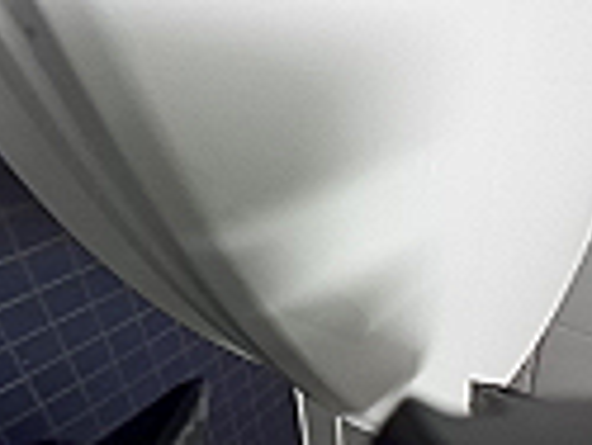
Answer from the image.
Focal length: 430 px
Query: How far apart are the spot at column 565, row 352 and the spot at column 134, row 329 in real space, point to point, in cm? A rough figure will do.
Result: 55 cm
Query: Can you tell how far the spot at column 120, row 347 is from the camera, in cm? A rough figure will do.
Result: 60 cm
Query: Checking: how far is the spot at column 537, row 371 from my camera right now, in cm? A rough figure will do.
Result: 50 cm
Query: Please report the distance between the lens and the spot at column 565, row 352. Answer in cm. A rough figure will do.
Result: 47 cm
Query: Let me know the depth of the spot at column 134, row 329. Answer in cm. A rough figure will do.
Result: 61 cm
Query: What depth would a depth sensor at the camera report for the spot at column 92, row 324, in cm? A rough figure will do.
Result: 56 cm
Query: Depth to the spot at column 87, row 310, please. Answer in cm. A rough figure will do.
Result: 55 cm
